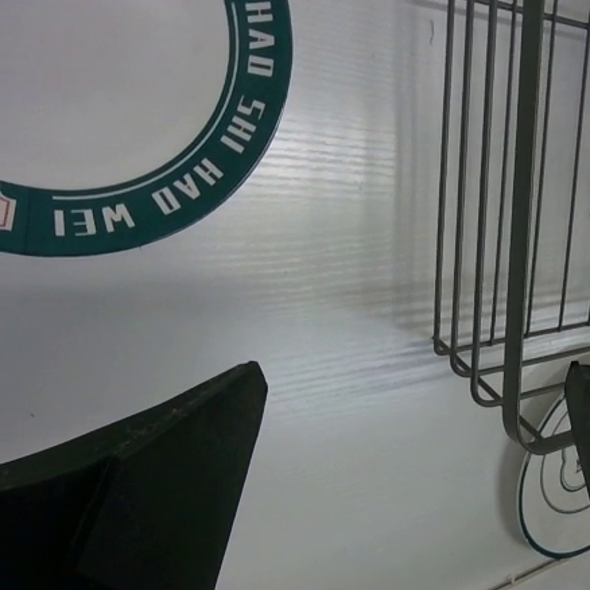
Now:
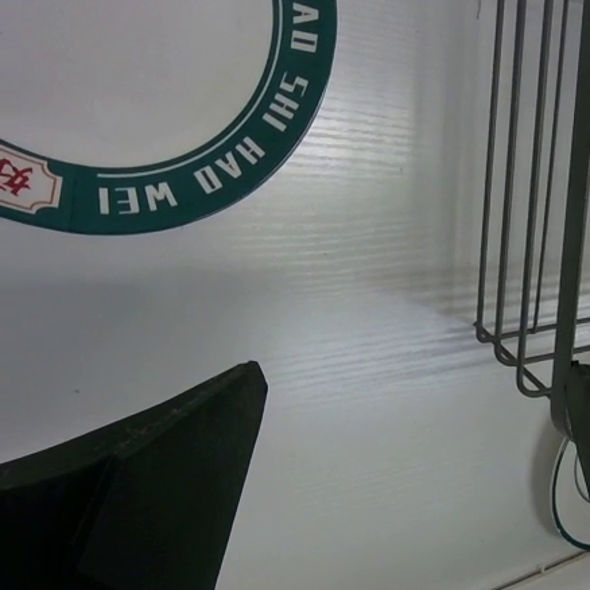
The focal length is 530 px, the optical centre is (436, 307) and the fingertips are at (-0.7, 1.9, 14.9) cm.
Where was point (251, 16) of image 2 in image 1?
[208, 42]
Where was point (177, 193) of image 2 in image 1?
[134, 214]
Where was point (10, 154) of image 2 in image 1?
out of view
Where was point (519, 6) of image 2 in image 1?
[467, 31]
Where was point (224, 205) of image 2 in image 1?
[182, 225]
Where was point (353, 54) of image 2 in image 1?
[311, 78]
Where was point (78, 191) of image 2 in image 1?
[33, 214]
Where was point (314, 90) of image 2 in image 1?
[271, 113]
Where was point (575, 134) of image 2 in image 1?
[517, 156]
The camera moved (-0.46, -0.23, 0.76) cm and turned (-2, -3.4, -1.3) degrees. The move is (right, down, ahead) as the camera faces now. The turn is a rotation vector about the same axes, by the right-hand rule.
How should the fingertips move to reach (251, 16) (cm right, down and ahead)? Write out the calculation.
In image 1: (208, 42)
Lens distortion: small
With the camera's turn undone = (208, 42) rotated by (2, 3.4, 1.3) degrees = (247, 20)
Disparity in x = 247 − 251 = -4 px, too small to triangulate
Depth ≈ 22.0 cm
Right of the camera ≈ -7.8 cm
Down from the camera ≈ -12.2 cm
Offset = (right, down, depth) − fingertips = (-7.8, -12.2, 22.0) − (-0.7, 1.9, 14.9) = (-7.1, -14.1, 7.1) cm
Would closing now pinch that exact spot? no
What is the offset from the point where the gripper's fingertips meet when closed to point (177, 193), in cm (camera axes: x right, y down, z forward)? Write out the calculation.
In image 1: (134, 214)
Lens distortion: small
With the camera's turn undone = (134, 214) rotated by (2, 3.4, 1.3) degrees = (175, 192)
Disparity in x = 175 − 177 = -2 px, too small to triangulate
Depth ≈ 21.9 cm
Right of the camera = (x − centre x) × depth ÷ focal length = (177 − 436) × 21.9 ÷ 530 = -10.7 cm
Down from the camera = (y − centre y) × depth ÷ focal length = (193 − 307) × 21.9 ÷ 530 = -4.7 cm
Offset = (right, down, depth) − fingertips = (-10.7, -4.7, 21.9) − (-0.7, 1.9, 14.9) = (-10.0, -6.6, 7.0) cm
Would closing now pinch that exact spot? no
